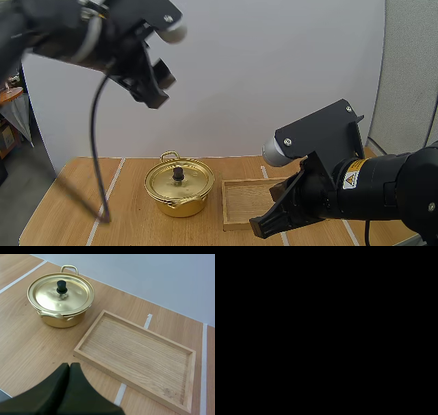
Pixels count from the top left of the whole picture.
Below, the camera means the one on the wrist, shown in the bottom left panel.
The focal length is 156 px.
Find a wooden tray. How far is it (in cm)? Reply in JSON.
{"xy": [135, 350], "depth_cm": 38.5}
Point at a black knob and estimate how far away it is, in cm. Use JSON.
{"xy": [62, 286], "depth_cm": 37.7}
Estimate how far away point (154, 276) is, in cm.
46.2
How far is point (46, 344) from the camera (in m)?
0.382
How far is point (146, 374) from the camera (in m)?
0.347
